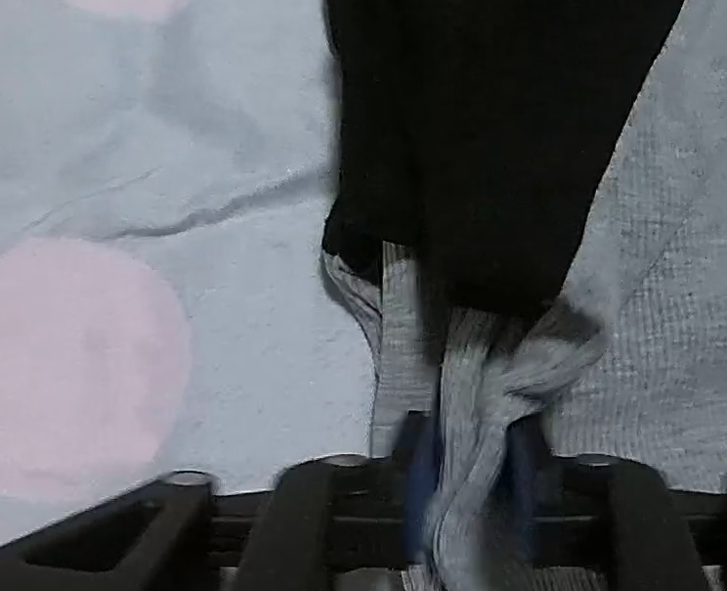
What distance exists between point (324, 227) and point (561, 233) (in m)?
0.072

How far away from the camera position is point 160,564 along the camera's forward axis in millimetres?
79

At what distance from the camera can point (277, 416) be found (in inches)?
7.22

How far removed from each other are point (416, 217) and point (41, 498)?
4.64 inches

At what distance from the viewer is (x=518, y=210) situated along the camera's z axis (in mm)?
154

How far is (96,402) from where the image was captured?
0.586ft

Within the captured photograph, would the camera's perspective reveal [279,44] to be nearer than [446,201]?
No

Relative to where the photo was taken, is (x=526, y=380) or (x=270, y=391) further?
(x=270, y=391)

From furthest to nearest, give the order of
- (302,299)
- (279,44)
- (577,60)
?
(279,44), (302,299), (577,60)

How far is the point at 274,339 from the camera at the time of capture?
190mm

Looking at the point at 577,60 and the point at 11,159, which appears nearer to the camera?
the point at 577,60

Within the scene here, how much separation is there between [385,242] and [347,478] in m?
0.087

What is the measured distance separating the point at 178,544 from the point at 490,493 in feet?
0.270

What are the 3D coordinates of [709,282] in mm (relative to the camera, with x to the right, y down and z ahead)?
(87, -3, 170)

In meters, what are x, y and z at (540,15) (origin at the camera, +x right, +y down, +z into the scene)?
(0.045, -0.074, 0.178)

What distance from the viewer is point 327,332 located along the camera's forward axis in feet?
0.633

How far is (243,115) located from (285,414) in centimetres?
9.0

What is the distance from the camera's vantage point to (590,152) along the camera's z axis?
0.163 m

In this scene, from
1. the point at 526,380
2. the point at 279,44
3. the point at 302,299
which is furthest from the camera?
the point at 279,44

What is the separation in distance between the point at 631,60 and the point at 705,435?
0.328ft

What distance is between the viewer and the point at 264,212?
203 millimetres

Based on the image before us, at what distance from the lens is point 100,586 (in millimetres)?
72

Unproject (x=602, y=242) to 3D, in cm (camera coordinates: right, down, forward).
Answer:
(5.3, -1.2, 15.6)
